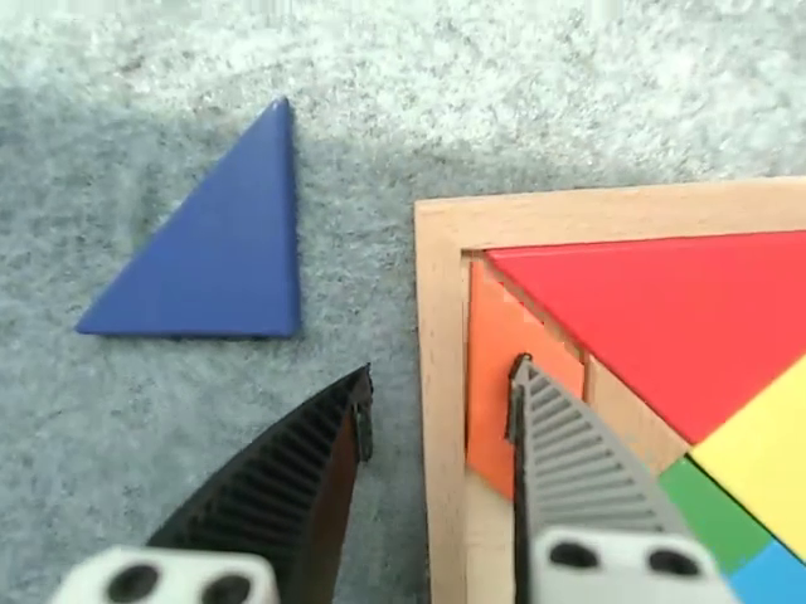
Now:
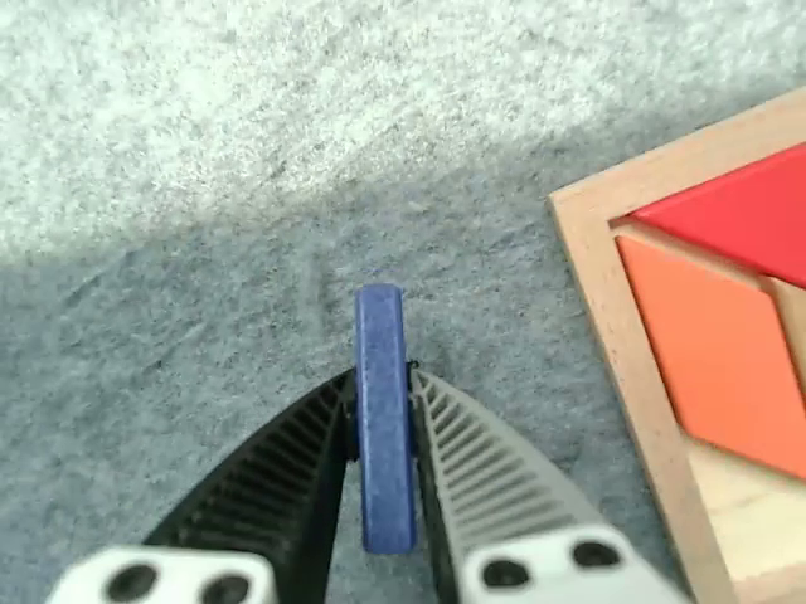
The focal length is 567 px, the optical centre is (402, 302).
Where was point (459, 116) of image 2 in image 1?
[351, 82]
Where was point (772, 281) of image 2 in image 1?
[589, 356]
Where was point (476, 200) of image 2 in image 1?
[344, 180]
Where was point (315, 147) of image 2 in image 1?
[183, 54]
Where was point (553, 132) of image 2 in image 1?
[441, 138]
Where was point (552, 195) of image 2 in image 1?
[418, 203]
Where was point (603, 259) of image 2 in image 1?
[447, 285]
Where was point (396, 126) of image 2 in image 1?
[279, 66]
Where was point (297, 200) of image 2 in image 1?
[146, 107]
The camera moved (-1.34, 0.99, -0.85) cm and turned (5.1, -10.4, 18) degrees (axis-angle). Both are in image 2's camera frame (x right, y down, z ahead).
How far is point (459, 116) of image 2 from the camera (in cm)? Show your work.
Match in image 1: (351, 82)
Lens distortion: small
Without the rotation = (351, 82) rotated by (-5.1, 10.4, -18) degrees = (397, 149)
Parallax in x = 397 - 459 = -62 px
Pixels from centre = 397 - 402 = -5 px
Depth = (focal length × move right - pixels from centre × move ahead) / parallax = (567 × (-1.34) - (-5) × (-0.85)) / (-62) = (-759.78 - 4.25) / (-62) = -764.03 / (-62) = 12.3 cm
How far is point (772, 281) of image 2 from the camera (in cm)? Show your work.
Match in image 1: (589, 356)
Lens distortion: small
Without the rotation = (589, 356) rotated by (-5.1, 10.4, -18) degrees = (729, 330)
Parallax in y = 330 - 281 = 49 px
Pixels from centre = 330 - 302 = 28 px
Depth = (focal length × move down - pixels from centre × move ahead) / parallax = (567 × 0.99 - 28 × (-0.85)) / 49 = (561.33 - (-23.8)) / 49 = 585.13 / 49 = 11.9 cm
